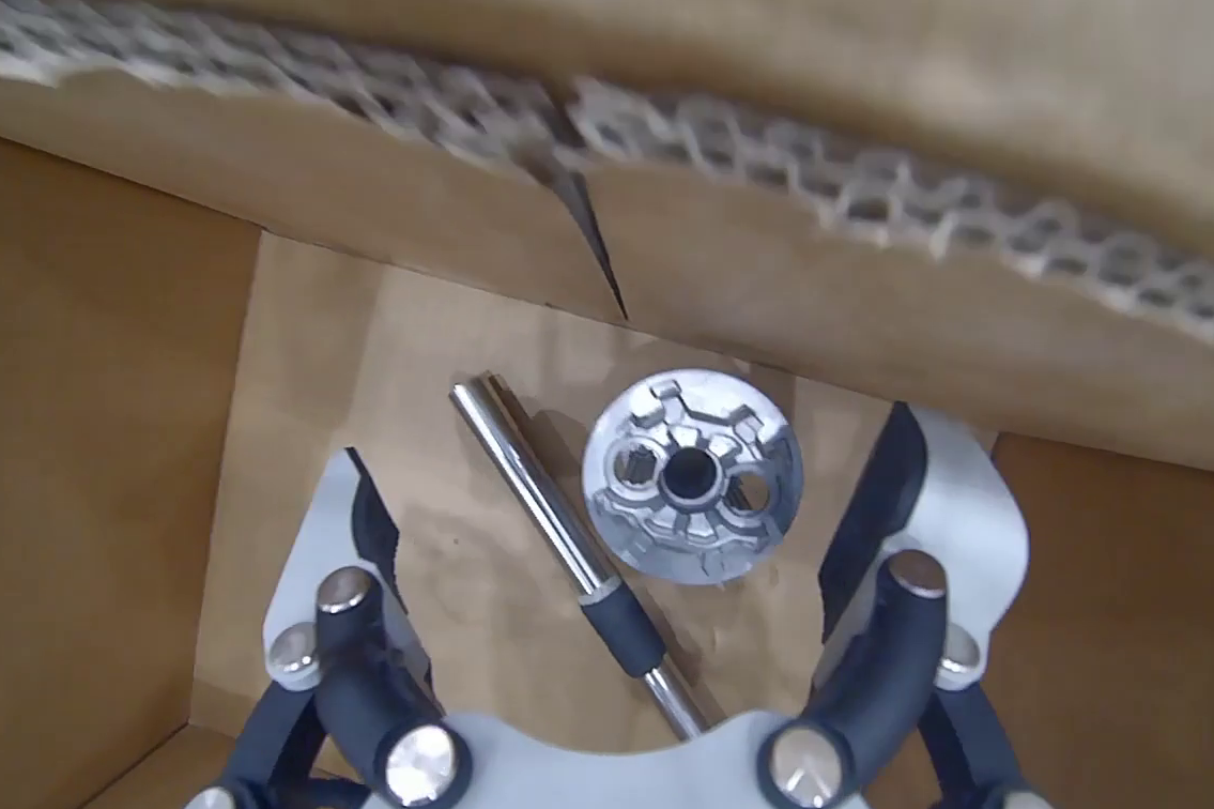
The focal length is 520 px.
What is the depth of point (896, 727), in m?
0.064
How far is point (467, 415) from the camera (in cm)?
18.3
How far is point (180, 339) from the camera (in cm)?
16.8
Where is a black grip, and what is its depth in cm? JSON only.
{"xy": [618, 615], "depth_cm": 18.5}
